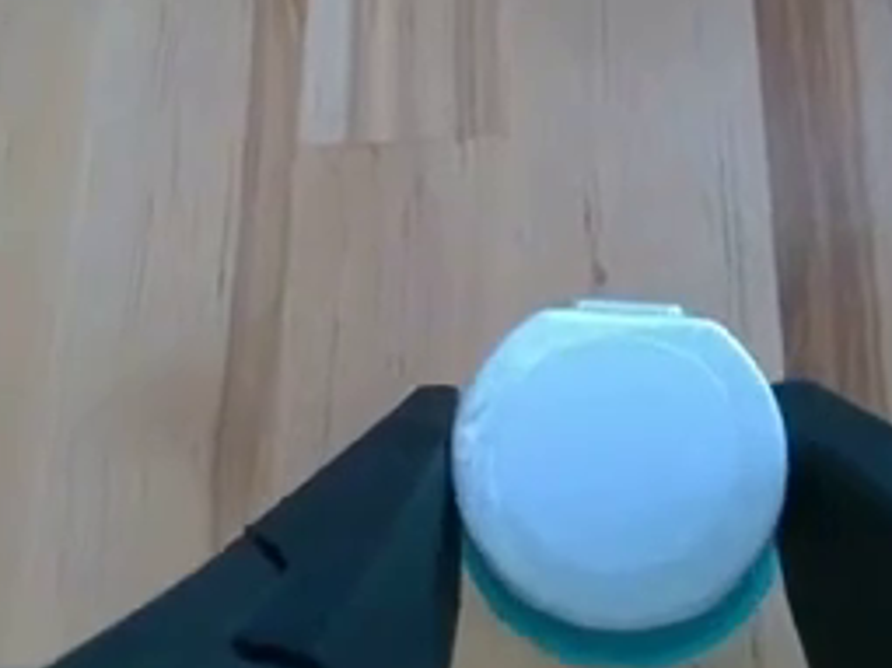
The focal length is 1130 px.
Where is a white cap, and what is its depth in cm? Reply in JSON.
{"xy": [617, 445], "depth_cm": 9.0}
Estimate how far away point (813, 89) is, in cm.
20.9
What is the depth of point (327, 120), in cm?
21.9
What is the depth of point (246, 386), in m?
0.202
